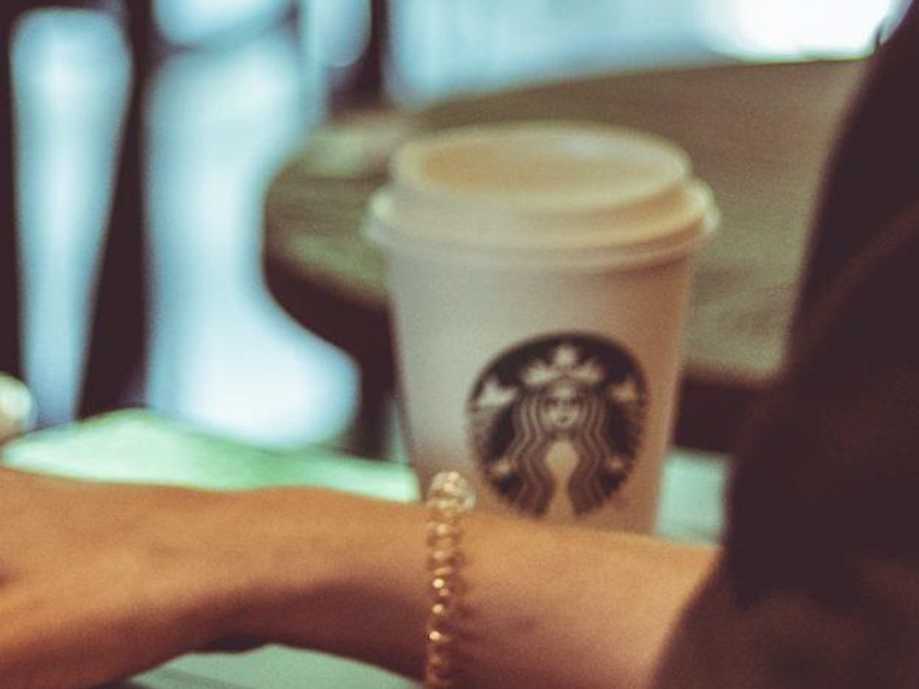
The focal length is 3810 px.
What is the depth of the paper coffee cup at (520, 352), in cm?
117.9
